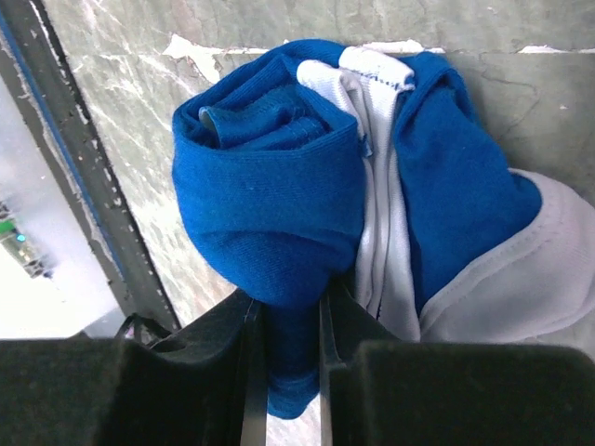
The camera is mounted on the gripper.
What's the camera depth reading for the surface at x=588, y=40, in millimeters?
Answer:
70 mm
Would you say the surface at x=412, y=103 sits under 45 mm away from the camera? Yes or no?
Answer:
no
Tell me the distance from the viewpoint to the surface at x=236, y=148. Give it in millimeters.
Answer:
92 mm
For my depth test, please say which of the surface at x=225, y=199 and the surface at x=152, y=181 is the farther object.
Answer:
the surface at x=152, y=181
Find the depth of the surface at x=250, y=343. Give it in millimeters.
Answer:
79 mm
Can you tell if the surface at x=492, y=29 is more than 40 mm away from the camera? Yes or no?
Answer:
yes
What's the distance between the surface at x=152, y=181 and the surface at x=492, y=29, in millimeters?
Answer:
194 mm
